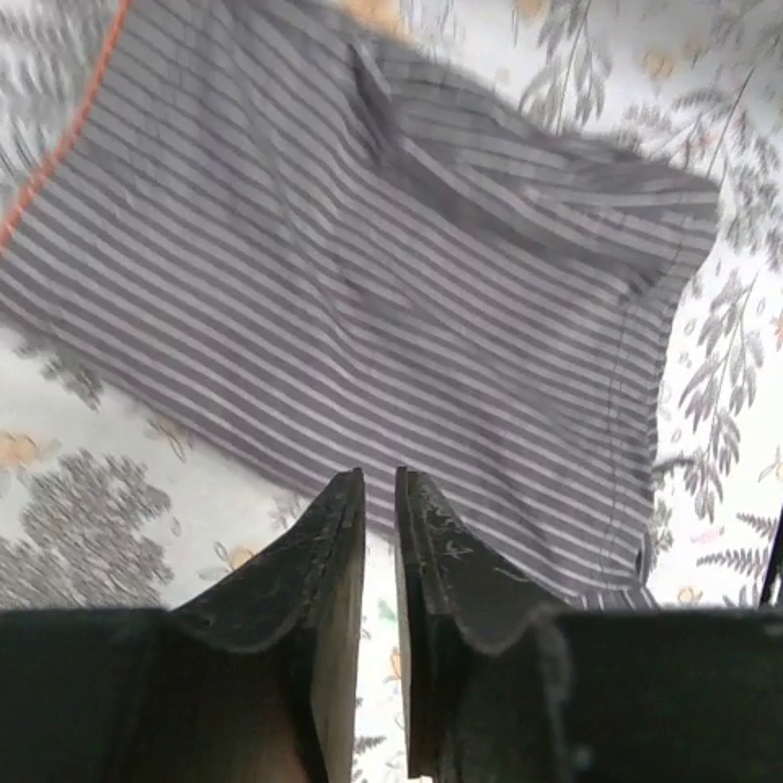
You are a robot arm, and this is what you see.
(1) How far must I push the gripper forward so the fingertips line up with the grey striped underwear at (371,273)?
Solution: About 5.2 in.
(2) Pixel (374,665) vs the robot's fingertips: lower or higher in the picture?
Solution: Lower.
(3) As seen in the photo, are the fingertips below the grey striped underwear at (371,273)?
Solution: Yes.
